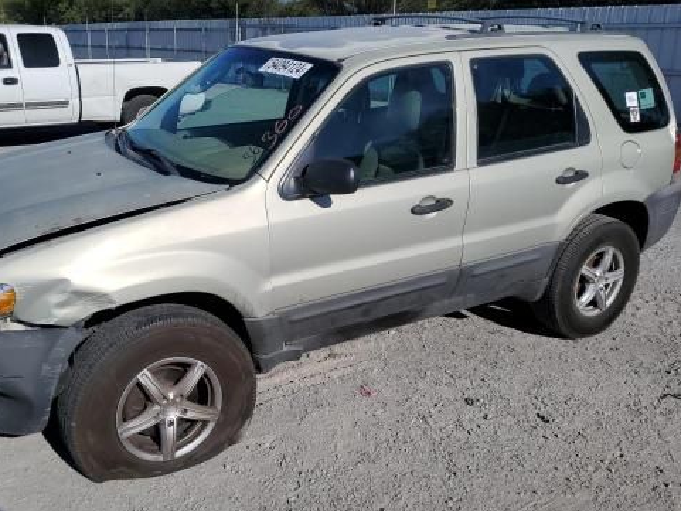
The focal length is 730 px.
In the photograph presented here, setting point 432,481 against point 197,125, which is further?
point 197,125

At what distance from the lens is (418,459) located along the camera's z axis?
10.8 feet

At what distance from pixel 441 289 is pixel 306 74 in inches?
50.3

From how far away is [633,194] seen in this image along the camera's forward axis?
437cm

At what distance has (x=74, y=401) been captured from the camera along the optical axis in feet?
9.20

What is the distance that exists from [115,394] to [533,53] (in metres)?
2.78

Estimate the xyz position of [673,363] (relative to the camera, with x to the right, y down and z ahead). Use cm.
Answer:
(191, 62, 427)

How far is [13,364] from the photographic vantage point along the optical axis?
2.67 metres

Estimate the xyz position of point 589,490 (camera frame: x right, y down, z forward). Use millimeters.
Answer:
(1050, 991, 3132)

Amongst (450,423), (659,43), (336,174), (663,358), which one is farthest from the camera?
(659,43)

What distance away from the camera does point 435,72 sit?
142 inches

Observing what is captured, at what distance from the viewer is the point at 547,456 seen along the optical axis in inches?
132

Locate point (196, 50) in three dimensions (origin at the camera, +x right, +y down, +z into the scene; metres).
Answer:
(-4.59, -6.53, 22.91)

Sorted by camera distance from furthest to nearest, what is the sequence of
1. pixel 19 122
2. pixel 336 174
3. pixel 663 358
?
pixel 19 122
pixel 663 358
pixel 336 174

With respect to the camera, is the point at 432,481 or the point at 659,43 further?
the point at 659,43

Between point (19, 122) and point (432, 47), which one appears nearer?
point (432, 47)

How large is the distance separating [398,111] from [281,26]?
631 inches

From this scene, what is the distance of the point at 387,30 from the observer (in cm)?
429

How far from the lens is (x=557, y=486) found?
315cm

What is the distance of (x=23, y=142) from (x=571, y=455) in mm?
10419

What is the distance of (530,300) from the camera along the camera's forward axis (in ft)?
14.2

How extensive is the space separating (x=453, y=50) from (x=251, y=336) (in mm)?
1752

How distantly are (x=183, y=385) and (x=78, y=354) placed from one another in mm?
453
